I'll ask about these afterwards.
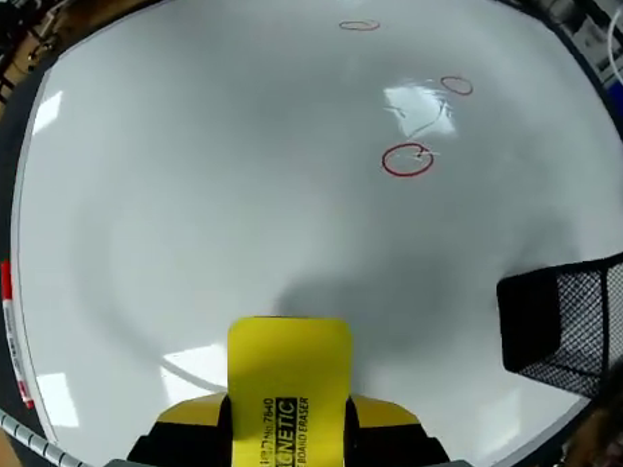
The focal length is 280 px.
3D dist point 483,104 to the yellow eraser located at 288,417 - 28 cm
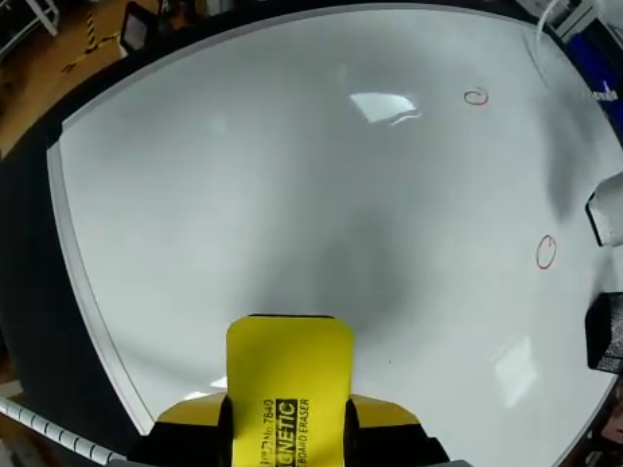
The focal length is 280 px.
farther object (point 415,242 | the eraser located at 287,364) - Point 415,242
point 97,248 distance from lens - 16 cm
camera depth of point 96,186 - 17 cm
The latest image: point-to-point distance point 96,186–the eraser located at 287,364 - 19 cm
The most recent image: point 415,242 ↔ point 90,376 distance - 25 cm
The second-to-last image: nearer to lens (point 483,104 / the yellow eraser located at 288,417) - The yellow eraser located at 288,417
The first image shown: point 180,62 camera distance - 21 cm
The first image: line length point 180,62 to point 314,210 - 19 cm
